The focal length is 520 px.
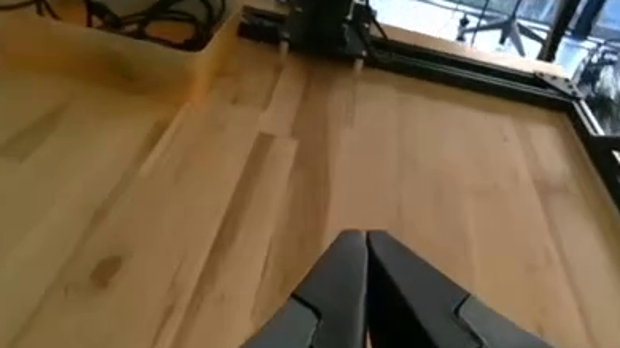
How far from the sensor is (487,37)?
10.520 feet

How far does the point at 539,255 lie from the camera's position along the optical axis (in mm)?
482

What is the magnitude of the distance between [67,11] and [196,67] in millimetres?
206

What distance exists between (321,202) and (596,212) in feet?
1.02

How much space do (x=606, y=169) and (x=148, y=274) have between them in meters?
0.54

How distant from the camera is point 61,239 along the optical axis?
1.299ft

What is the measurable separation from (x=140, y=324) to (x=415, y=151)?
0.35 metres

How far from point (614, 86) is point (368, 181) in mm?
2745

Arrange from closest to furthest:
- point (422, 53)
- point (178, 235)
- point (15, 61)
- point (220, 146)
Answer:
point (178, 235), point (220, 146), point (15, 61), point (422, 53)

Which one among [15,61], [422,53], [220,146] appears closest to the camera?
[220,146]

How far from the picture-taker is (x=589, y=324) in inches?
16.73

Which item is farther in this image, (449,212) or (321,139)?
(321,139)

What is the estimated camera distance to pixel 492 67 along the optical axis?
0.78 meters

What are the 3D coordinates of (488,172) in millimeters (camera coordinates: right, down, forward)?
(203, -2, 579)

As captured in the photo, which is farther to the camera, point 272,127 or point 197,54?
point 272,127

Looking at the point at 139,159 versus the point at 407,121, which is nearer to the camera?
the point at 139,159

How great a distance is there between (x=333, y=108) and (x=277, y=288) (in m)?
0.29

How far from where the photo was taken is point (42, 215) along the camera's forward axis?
411mm

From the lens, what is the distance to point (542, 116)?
71.5 cm

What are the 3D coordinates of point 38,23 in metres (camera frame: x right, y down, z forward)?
(-0.279, -0.156, 0.527)

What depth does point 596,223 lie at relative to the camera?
0.54m

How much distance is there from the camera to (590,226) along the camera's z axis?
0.53m

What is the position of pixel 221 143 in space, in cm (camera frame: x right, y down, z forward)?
(-9.0, -3.1, 52.7)
